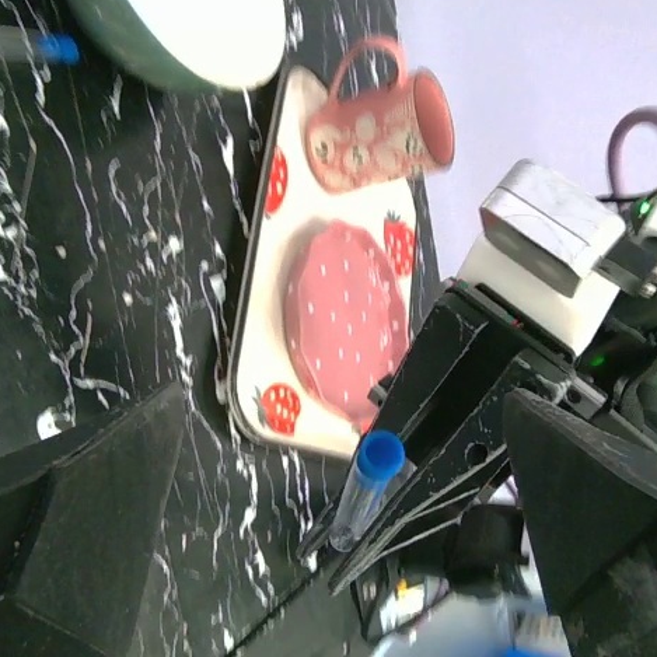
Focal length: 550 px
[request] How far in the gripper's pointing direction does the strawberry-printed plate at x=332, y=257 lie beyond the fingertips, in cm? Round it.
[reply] About 30 centimetres, forward only.
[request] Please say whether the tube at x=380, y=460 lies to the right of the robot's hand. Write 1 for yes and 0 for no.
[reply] 1
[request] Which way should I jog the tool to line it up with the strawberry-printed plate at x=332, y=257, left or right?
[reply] Left, as far as I can tell.
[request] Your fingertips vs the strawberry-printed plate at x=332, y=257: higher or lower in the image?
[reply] In the image, the fingertips appear lower than the strawberry-printed plate at x=332, y=257.
